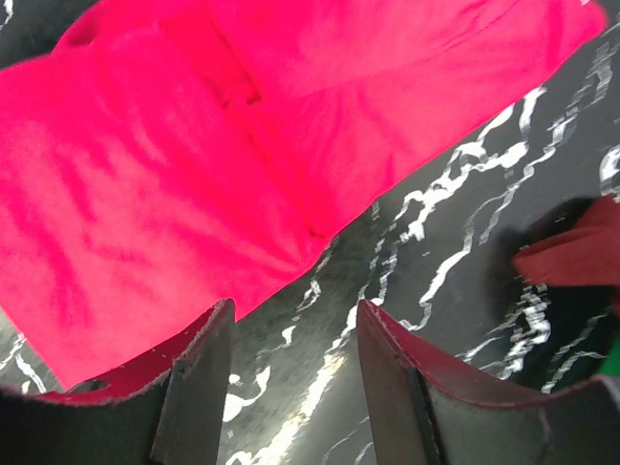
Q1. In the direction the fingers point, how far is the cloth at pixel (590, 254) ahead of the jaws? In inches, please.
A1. That'd be 3.6 in.

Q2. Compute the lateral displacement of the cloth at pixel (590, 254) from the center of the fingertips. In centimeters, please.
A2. Roughly 19.3 cm to the right.

